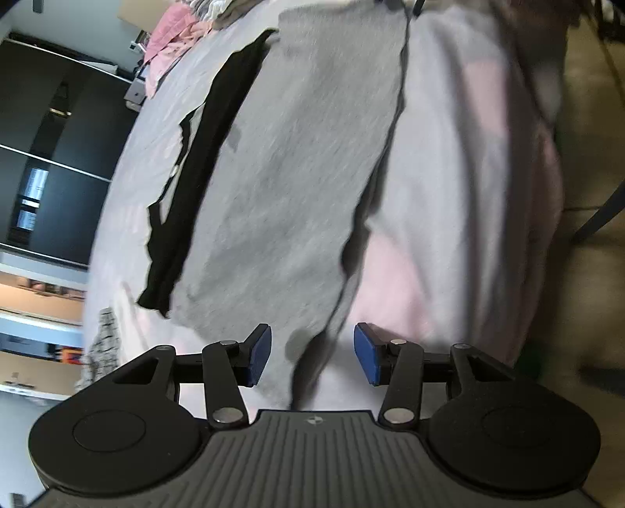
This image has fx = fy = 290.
1. Which is at less depth: the surface at (208,124) or the surface at (277,101)?
a: the surface at (208,124) b: the surface at (277,101)
b
2. Tell me if the surface at (313,381) is nearer to the camera than 30 cm.
a: No b: Yes
b
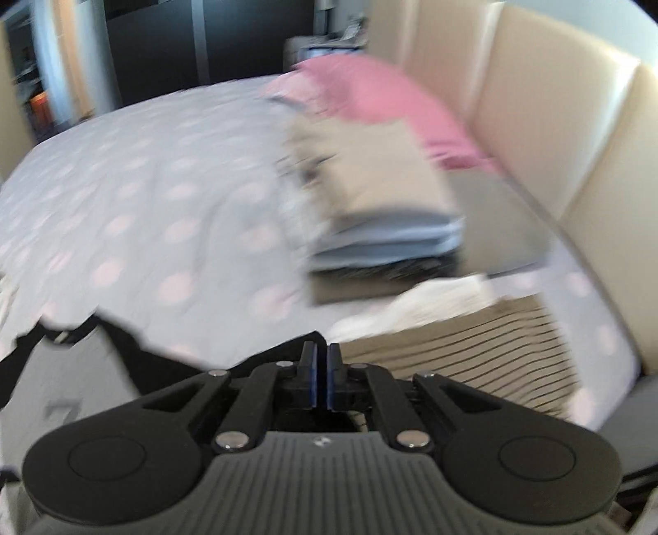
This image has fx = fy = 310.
3. Which is at less depth: the surface at (472,270) or the surface at (153,226)?
a: the surface at (472,270) b: the surface at (153,226)
a
4. Tell me if the surface at (513,195) is nearer to the camera than 100 cm.
a: Yes b: No
a
